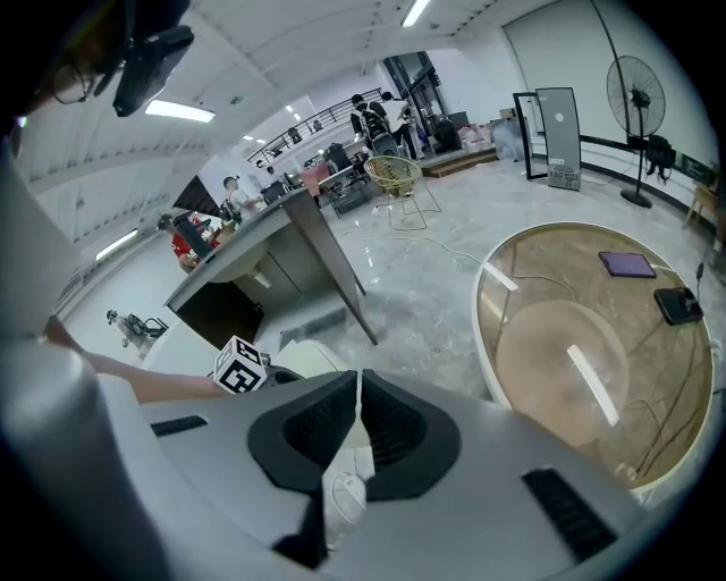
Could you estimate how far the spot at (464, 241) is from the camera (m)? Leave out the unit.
1.15
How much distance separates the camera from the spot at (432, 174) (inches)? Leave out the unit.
113
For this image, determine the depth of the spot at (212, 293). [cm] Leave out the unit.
83
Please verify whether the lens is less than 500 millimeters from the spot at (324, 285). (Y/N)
N
